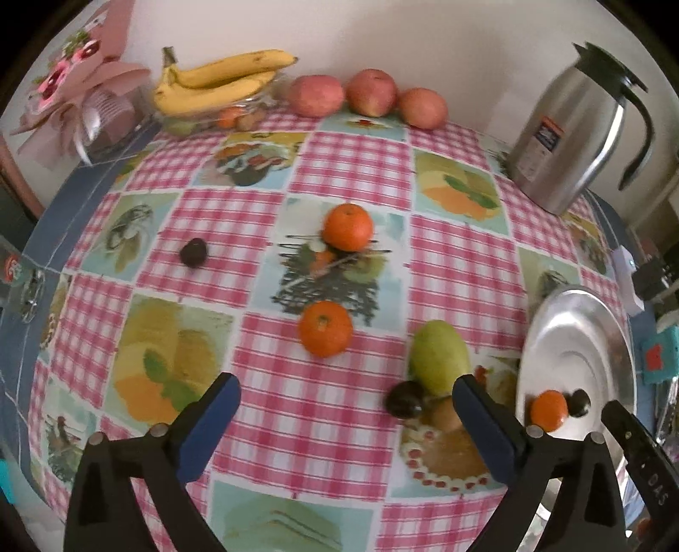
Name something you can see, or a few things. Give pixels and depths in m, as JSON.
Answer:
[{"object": "worktop", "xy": [352, 170], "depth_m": 0.257}]

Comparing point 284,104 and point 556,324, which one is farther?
point 284,104

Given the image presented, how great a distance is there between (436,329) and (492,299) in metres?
0.090

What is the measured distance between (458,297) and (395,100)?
0.996ft

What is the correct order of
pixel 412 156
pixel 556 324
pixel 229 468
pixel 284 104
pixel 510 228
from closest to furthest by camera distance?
pixel 229 468, pixel 556 324, pixel 510 228, pixel 412 156, pixel 284 104

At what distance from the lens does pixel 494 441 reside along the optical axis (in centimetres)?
6.7

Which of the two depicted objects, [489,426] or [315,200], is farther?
[315,200]

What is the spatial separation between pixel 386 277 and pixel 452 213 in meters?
0.111

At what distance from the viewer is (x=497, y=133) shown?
337 mm

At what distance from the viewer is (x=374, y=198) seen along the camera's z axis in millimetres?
243

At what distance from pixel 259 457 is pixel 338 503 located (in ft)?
0.209

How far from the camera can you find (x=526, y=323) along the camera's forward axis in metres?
0.202

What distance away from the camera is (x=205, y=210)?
0.747 feet

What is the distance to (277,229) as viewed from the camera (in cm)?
22.3

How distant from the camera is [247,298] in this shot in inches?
7.66

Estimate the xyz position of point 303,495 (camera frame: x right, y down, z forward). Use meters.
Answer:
(-0.028, 0.134, 0.139)

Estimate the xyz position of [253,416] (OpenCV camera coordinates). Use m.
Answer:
(-0.062, 0.081, 0.160)

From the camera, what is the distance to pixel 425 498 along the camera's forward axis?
14.2cm
